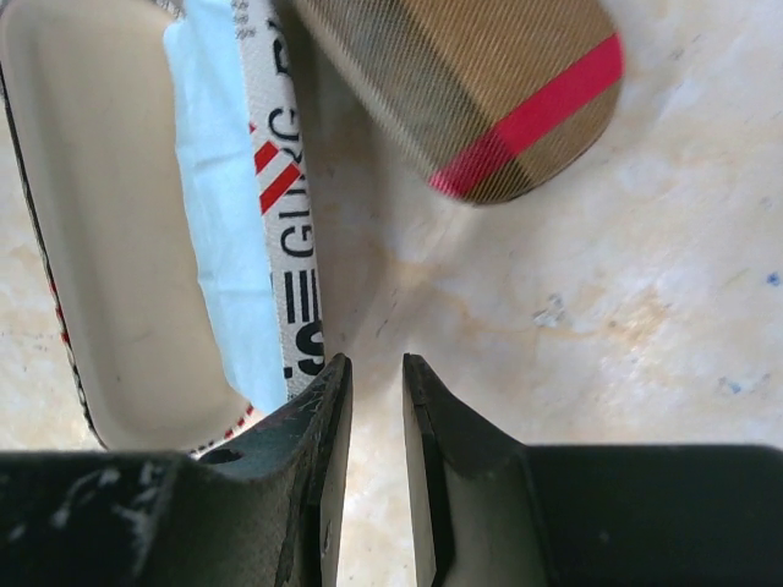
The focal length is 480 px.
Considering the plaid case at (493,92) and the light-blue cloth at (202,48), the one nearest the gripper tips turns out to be the plaid case.
